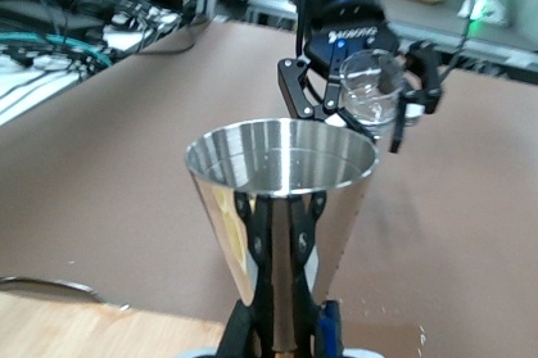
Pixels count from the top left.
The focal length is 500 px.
**Question:** How wide is the cup at 371,75, so I know how far to open the claw? Round it. Tell me briefly.
**Answer:** Approximately 4 cm.

**Question:** distance camera the shiny silver jigger
Round it. Tell me briefly.
**Answer:** Roughly 15 cm from the viewpoint.

**Question:** How far apart, point to point, are the cup at 371,75 and the shiny silver jigger at 280,181? Round it. Tell me briefly.
**Answer:** Best guess: 24 cm.

**Question:** How long is it, the cup at 371,75? Round it. Tell me briefly.
**Answer:** Around 6 cm long.

**Question:** What depth would a depth sensor at the camera report for the cup at 371,75? Round it. Tell me briefly.
**Answer:** I'd estimate 37 cm.

